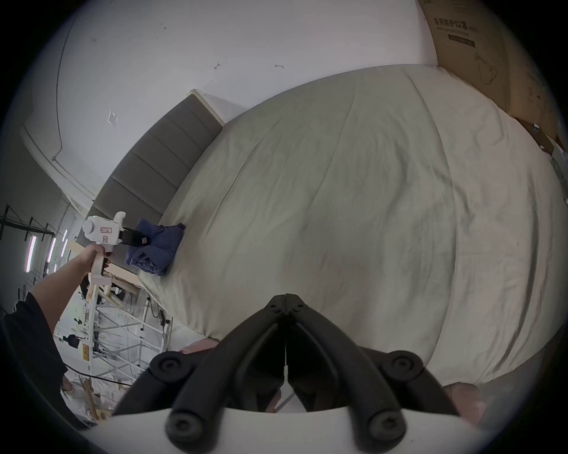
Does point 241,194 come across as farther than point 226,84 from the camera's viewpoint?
No

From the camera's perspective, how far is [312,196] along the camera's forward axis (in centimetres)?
28.2

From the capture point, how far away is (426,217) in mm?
170

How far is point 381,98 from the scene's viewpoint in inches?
13.36

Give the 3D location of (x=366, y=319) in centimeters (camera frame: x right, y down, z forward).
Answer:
(9.3, 10.3, 15.6)

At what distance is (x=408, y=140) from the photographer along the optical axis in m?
0.24

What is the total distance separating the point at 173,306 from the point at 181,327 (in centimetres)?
91.9

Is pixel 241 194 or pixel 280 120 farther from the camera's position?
pixel 280 120

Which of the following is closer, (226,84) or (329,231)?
(329,231)

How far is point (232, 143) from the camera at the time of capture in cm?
65.4

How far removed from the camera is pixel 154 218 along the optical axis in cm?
66.5

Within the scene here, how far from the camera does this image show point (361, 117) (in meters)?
0.33

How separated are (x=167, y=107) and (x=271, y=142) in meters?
1.28

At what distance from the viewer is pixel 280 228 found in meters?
0.28

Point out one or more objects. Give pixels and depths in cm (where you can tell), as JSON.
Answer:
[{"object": "shirt", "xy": [160, 245], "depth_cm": 40.5}, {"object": "cardboard box", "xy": [479, 45]}]

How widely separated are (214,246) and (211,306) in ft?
0.43

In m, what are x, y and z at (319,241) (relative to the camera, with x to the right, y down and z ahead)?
(0.051, 0.020, 0.234)
